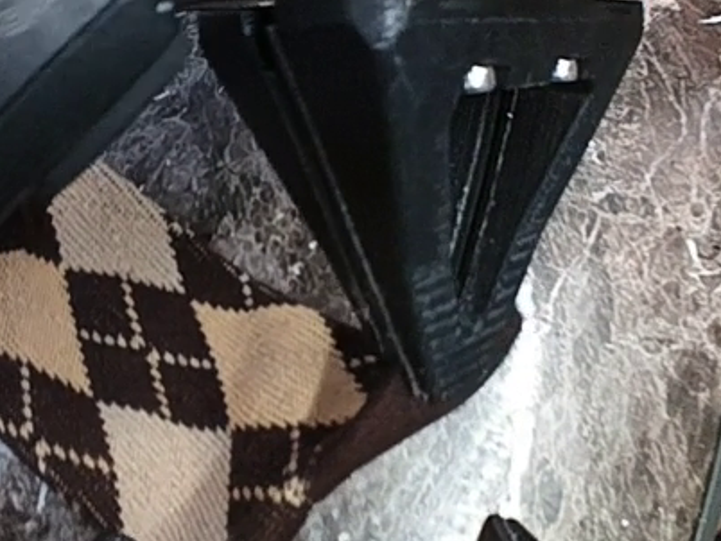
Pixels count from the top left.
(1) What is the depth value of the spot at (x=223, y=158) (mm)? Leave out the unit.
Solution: 182
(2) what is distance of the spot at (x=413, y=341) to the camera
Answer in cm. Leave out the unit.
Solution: 10.4
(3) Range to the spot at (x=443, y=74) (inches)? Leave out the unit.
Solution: 2.8
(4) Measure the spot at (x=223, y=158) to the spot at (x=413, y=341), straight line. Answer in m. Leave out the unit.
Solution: 0.103
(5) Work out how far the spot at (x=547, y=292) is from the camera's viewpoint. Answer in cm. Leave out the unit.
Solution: 18.7
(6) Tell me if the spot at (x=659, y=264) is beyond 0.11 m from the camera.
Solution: yep
